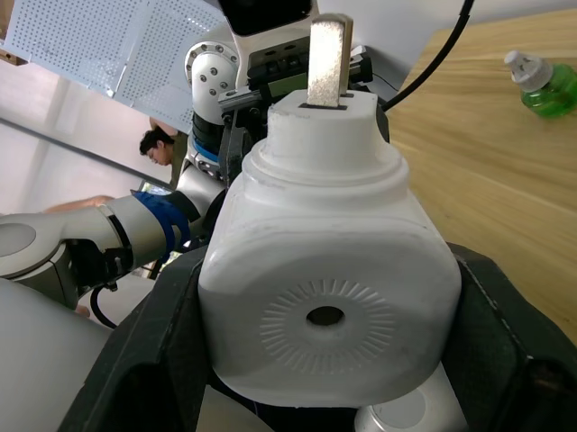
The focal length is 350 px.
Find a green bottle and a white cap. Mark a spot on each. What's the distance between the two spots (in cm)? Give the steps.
Green bottle: at (547, 85), depth ≈ 32.4 cm
White cap: at (532, 72), depth ≈ 32.0 cm
Offset in the image plane ≈ 2.0 cm
Depth offset = 32.4 − 32.0 = 0.4 cm
Straight-line distance = √(offset in the image plane² + depth offset²) = √(2.0² + 0.4²) = 2.0 cm
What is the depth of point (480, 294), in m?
0.068
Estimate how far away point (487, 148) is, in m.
0.382
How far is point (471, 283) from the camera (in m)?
0.072
